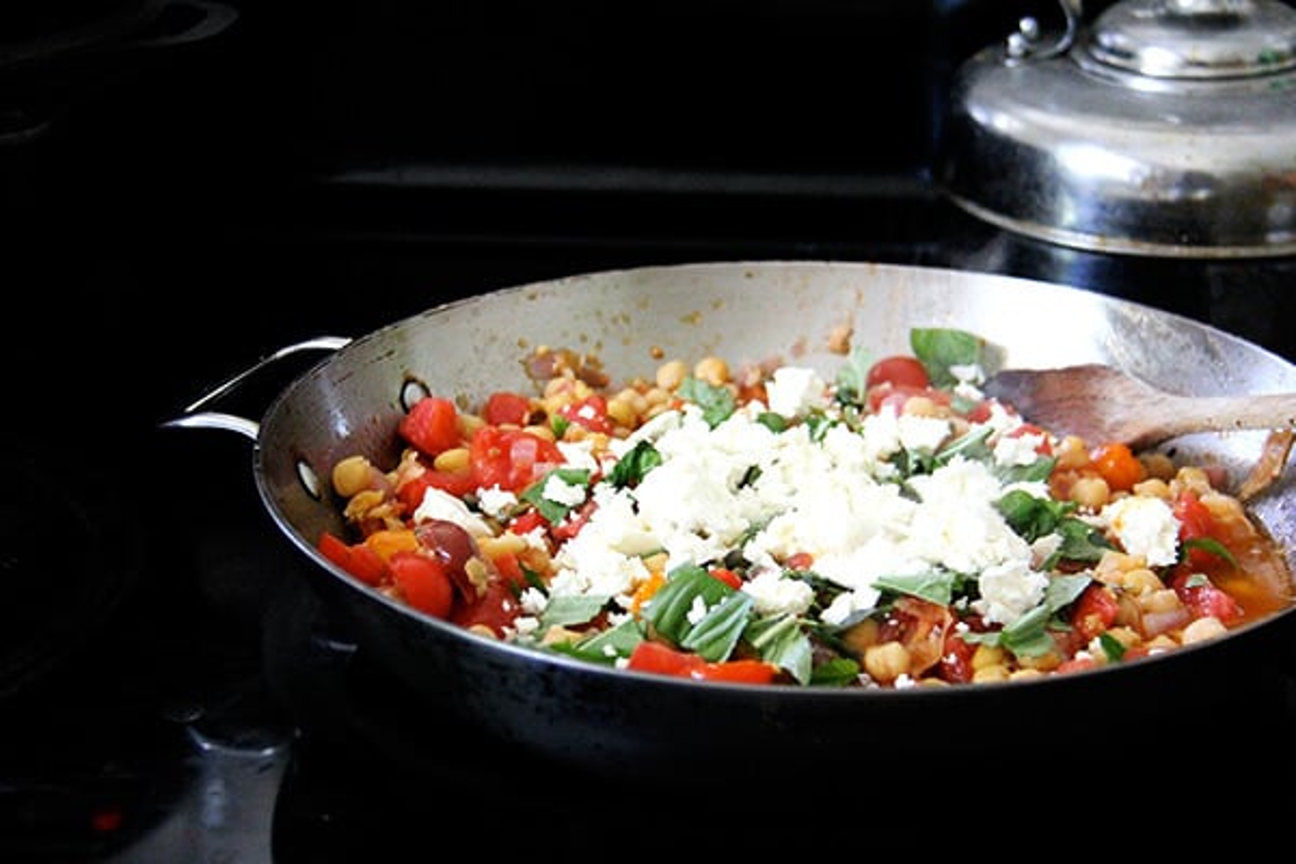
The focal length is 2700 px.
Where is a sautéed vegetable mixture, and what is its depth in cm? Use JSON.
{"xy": [795, 528], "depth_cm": 77.2}
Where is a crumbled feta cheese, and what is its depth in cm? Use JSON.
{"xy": [1143, 528], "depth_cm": 78.4}
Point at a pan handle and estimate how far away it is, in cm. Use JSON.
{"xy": [234, 381], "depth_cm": 78.9}
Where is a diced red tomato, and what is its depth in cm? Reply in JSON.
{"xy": [696, 666], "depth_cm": 70.3}
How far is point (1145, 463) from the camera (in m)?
0.856
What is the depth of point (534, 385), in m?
0.901
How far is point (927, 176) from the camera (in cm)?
110.9
